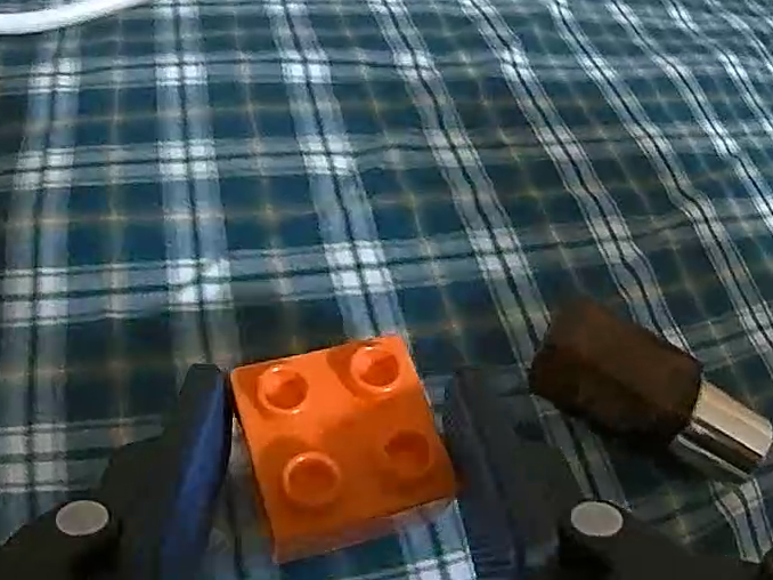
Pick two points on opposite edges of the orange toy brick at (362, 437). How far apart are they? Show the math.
Real size ≈ 3.0 cm
Edges: (253, 467), (432, 418)
Apparent size = sqrt((432 - 253)^2 + (467 - 418)^2) = 186 px
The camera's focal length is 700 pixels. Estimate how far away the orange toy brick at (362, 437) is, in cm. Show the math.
Depth = focal length * real size / apparent size = 700 * 3.0 / 186 = 11.3 cm
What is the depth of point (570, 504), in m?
0.080
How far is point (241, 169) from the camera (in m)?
0.182
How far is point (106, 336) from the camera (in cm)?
14.2
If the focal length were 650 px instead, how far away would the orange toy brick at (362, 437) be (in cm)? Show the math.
Depth = focal length * real size / apparent size = 650 * 3.0 / 186 = 10.5 cm
